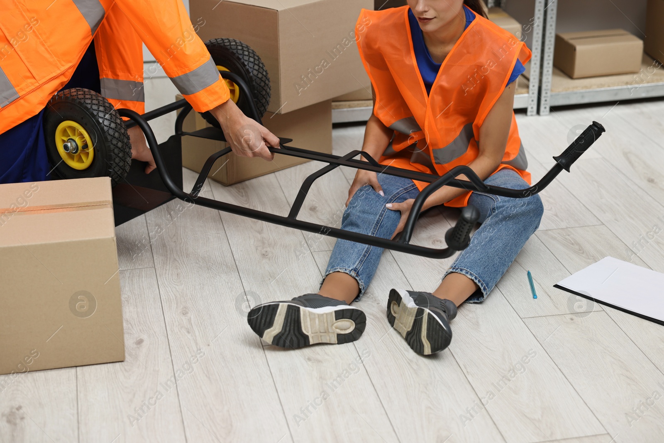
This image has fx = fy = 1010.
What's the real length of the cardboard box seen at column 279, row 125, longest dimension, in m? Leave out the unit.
0.45

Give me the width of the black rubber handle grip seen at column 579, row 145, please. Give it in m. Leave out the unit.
0.03

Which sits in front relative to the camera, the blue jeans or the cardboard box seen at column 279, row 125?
blue jeans

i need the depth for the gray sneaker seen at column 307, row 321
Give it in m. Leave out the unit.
2.18

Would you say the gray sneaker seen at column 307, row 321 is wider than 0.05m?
yes

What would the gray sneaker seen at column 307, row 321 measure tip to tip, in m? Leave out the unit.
0.25

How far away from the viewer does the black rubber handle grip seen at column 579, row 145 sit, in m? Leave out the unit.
2.24

